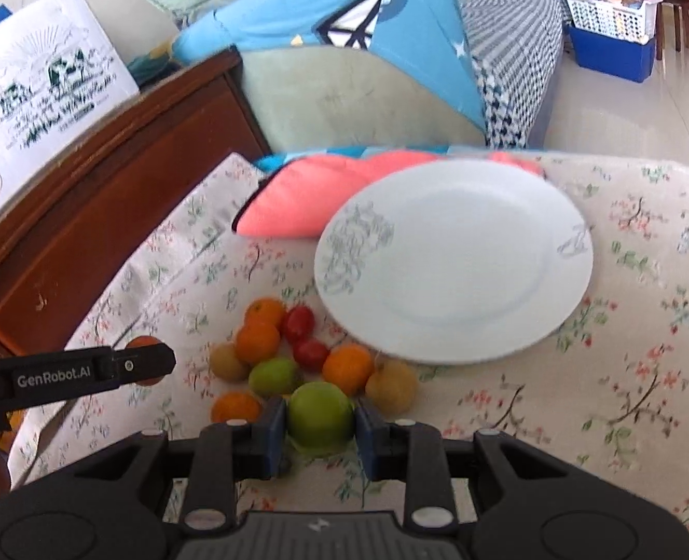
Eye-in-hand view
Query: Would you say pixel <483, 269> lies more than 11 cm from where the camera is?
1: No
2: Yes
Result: 2
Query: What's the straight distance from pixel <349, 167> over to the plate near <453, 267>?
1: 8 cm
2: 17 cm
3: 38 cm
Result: 2
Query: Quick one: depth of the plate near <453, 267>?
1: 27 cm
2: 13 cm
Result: 1
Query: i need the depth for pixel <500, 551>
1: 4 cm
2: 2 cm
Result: 1
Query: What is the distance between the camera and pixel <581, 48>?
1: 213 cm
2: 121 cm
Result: 2
